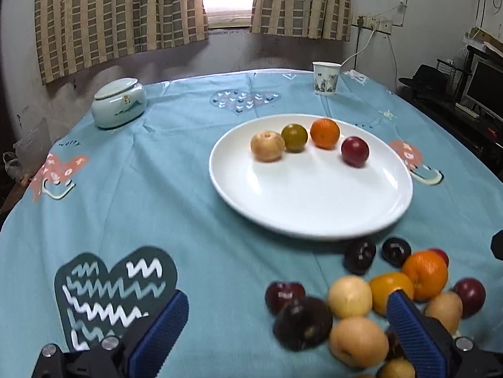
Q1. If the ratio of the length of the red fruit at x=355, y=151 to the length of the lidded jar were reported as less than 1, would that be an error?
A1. No

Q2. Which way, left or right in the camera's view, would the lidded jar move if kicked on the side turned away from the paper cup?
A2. Right

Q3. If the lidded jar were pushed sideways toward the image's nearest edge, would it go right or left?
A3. Left

